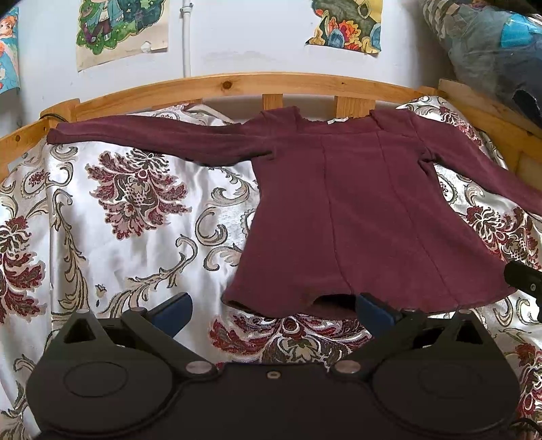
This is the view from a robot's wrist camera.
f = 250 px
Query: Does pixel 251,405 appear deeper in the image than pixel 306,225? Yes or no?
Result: no
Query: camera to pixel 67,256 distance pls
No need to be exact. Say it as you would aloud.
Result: one hundred ninety-eight millimetres
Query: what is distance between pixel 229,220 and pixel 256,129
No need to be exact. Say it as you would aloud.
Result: two hundred seventy-two millimetres
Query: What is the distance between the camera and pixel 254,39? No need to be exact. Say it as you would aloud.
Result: five hundred eight millimetres
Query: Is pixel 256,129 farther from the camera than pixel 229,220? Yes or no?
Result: yes
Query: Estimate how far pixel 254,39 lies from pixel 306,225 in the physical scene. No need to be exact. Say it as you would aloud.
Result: five hundred twenty-five millimetres
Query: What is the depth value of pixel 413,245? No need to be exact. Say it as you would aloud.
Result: three hundred fourteen millimetres
